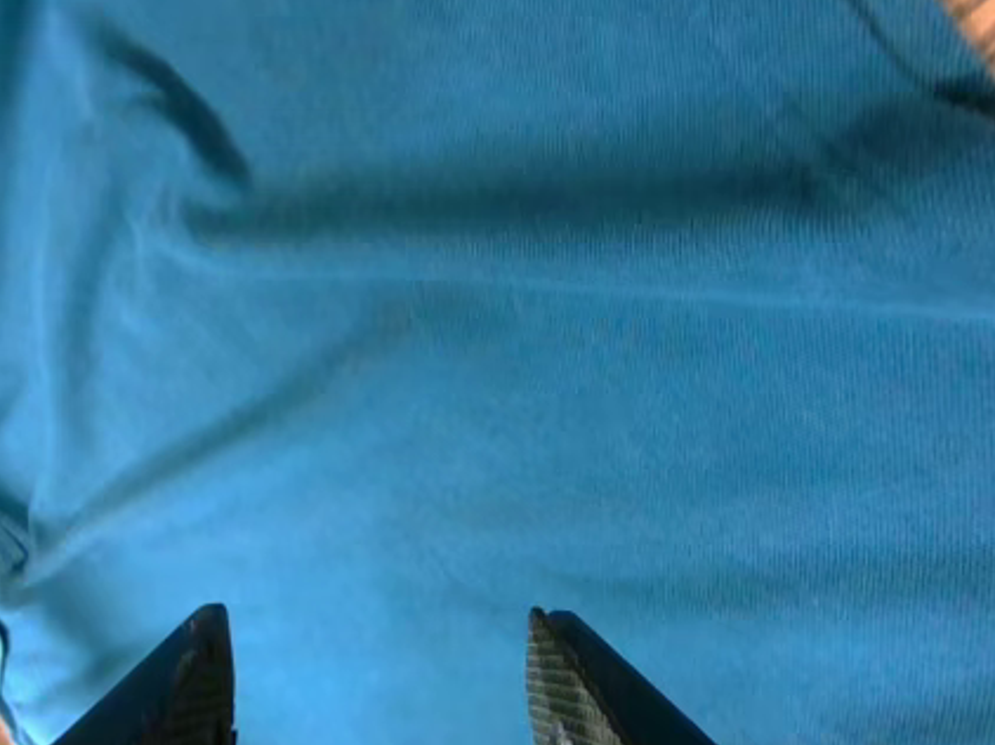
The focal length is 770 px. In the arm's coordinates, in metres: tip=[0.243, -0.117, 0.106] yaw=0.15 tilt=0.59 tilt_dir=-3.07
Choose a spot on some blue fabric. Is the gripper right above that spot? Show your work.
Blue fabric: at (423, 286)
Spot straight below the gripper: (674, 354)
Offset right in the picture ≈ -0.074 m
Offset up in the picture ≈ 0.004 m
Picture right, in the arm's axes = (cos(yaw), sin(yaw)) = (cos(0.15), sin(0.15)) = (0.989, 0.149)
Picture up, in the arm's axes = (-sin(yaw), cos(yaw)) = (-0.149, 0.989)
Move = offset right * picture right + offset up * picture up = -0.074 * (0.989, 0.149) + 0.004 * (-0.149, 0.989) = (-0.074, -0.007) m
Target = tip + move = (0.243, -0.117) + (-0.074, -0.007) = (0.169, -0.124) m
Distance to move = sqrt((-0.074)^2 + (-0.007)^2) = 0.074 m
Lined up (within 0.02 m)? 0.074 >= 0.02, so no
